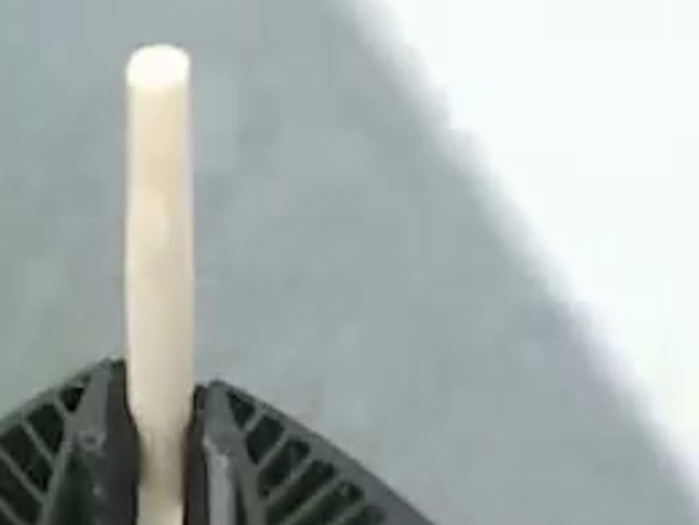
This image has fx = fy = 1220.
(1) Let me know the depth of the point at x=318, y=160. Round it.
Solution: 54 cm
(2) Tell me the distance between the camera and the point at x=458, y=319. Round it.
Solution: 53 cm
(3) Based on this photo, what's the distance between the point at x=108, y=507 and the point at x=224, y=195? Round it.
Solution: 39 cm
(4) is the point at x=224, y=195 closer than 100 cm to the camera
Return a boolean.
Solution: True
(5) How far away from the viewer does the point at x=108, y=28 sit? Round it.
Solution: 52 cm
(6) Depth of the point at x=423, y=251 from the viewer? Round it.
Solution: 54 cm
